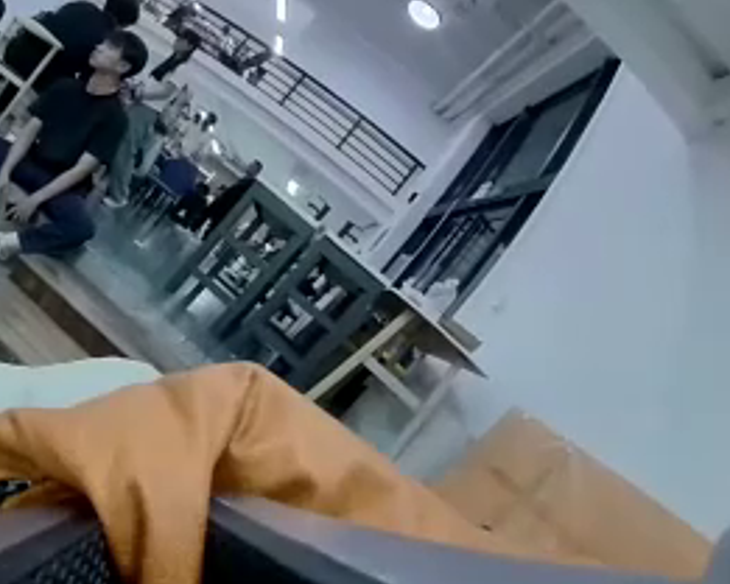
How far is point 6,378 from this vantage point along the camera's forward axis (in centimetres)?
36.6

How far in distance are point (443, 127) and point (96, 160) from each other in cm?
689.8

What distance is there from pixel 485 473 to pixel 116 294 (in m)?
1.631

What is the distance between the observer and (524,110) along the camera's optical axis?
6.445 metres

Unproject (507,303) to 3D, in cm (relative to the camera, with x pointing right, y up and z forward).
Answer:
(85.7, -6.6, 276.2)

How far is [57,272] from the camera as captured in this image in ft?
4.117

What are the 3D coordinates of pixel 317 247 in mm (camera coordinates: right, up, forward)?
(-222, 218, 2115)

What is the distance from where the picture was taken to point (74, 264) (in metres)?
1.439

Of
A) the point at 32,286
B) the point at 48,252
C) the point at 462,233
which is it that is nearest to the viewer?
the point at 32,286

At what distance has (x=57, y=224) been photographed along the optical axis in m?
1.306

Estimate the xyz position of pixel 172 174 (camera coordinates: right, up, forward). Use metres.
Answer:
(-1.966, 1.303, 4.130)

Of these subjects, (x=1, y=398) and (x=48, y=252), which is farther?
(x=48, y=252)

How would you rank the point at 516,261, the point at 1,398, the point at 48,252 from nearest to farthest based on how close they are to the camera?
the point at 1,398
the point at 48,252
the point at 516,261

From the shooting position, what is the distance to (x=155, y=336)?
1.555 metres

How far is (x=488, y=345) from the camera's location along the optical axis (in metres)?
2.601

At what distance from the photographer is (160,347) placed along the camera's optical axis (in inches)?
59.72

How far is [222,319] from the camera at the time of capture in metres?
2.034

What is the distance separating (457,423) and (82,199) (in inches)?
75.63

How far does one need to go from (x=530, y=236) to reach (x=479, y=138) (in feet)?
14.472

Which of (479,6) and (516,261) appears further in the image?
(479,6)

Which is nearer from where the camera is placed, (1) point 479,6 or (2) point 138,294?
(2) point 138,294

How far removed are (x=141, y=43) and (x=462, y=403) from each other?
7.586ft

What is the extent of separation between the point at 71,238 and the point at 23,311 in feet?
1.406
